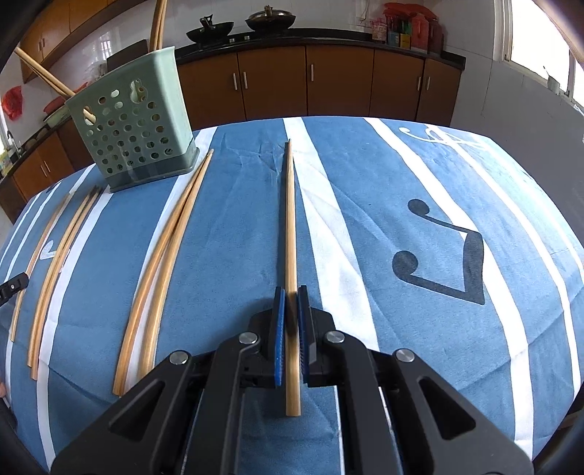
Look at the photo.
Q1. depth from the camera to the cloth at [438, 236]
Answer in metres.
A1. 0.155

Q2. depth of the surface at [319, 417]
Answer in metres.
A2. 0.085

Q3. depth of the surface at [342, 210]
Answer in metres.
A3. 0.176

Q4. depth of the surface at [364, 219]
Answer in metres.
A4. 0.169

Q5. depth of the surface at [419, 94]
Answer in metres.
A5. 1.111

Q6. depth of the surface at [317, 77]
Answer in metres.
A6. 1.051

